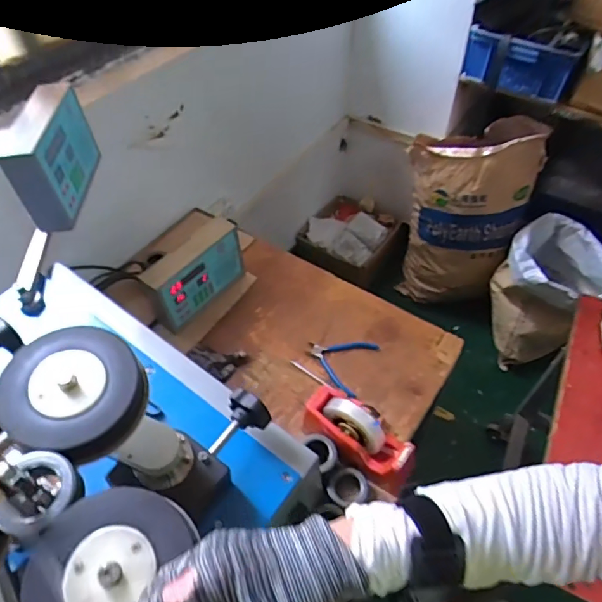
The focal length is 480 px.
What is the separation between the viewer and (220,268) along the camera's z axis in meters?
1.046

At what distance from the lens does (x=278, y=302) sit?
42.83 inches

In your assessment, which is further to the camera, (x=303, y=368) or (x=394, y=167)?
(x=394, y=167)

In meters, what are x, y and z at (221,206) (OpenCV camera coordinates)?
(-0.224, -0.267, 1.352)

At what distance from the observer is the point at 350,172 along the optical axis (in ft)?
6.130

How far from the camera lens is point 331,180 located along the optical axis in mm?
1918

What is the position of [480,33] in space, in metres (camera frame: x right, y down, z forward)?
(0.477, -0.709, 1.271)

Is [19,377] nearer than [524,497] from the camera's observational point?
No

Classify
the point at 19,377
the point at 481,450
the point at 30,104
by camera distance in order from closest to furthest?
the point at 19,377, the point at 30,104, the point at 481,450

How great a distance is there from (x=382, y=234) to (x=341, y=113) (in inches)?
18.19

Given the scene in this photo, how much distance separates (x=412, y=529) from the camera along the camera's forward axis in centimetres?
30.6

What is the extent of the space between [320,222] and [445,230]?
1.669ft

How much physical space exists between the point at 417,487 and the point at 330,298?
2.466ft

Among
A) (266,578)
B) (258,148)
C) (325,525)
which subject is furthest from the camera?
(258,148)

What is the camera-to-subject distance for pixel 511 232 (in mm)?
1439

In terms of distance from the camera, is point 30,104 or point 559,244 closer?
point 30,104

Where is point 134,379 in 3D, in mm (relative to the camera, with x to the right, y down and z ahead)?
(-165, 78, 476)

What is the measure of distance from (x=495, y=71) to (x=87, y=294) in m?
1.164

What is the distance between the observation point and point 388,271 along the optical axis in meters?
1.976

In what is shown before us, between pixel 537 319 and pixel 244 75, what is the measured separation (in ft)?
4.601

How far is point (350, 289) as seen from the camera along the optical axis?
109.8 cm

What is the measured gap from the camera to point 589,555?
313 mm

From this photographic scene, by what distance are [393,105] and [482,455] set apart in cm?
118.2
